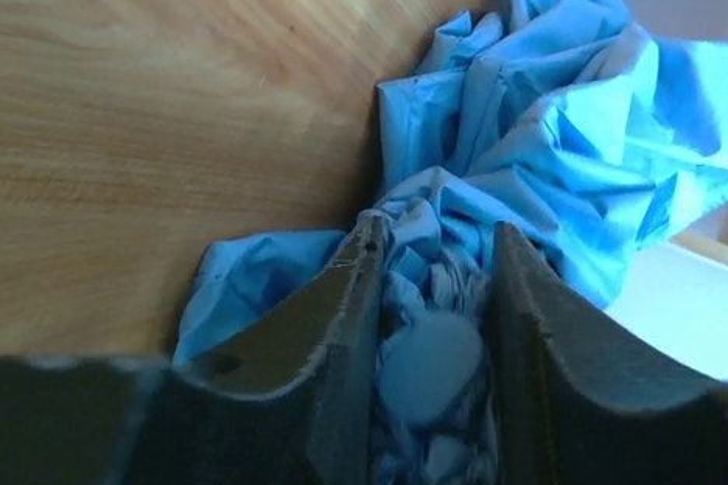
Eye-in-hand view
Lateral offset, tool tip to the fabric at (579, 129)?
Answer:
right 1.4 inches
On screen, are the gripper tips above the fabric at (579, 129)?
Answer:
no
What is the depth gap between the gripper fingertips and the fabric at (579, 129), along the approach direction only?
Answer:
1.4 inches
